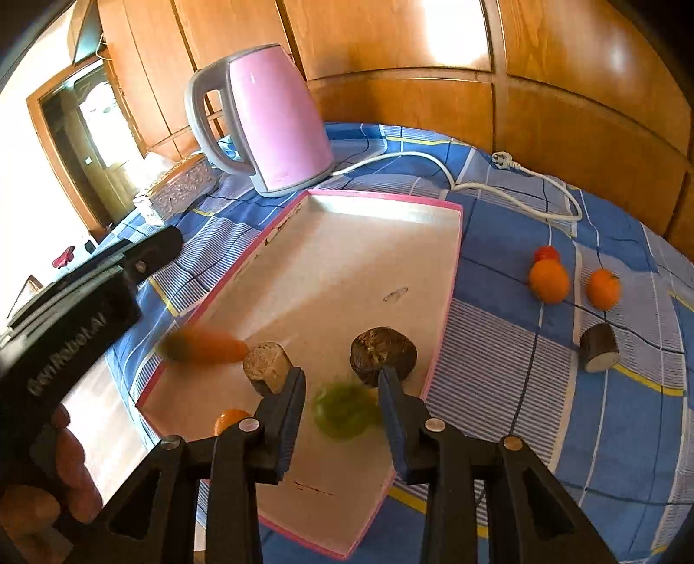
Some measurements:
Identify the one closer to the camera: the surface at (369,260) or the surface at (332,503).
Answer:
surface at (332,503)
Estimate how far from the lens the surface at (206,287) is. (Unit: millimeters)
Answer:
270
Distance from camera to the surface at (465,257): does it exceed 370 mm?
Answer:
No.
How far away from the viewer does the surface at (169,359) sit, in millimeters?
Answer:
177
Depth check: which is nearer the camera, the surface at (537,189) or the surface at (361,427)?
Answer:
surface at (361,427)
